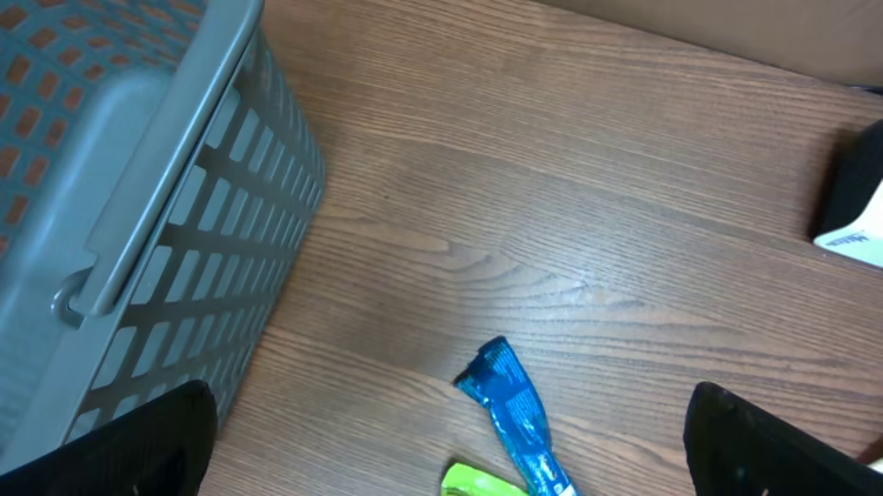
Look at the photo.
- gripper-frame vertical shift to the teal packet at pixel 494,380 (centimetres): down by 20
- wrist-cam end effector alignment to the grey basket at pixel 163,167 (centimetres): left by 9, up by 3
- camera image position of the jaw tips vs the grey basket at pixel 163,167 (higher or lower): lower
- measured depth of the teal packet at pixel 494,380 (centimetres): 38
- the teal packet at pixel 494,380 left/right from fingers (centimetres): right by 4
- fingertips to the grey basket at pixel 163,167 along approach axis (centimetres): 8
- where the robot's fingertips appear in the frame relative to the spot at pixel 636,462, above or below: above
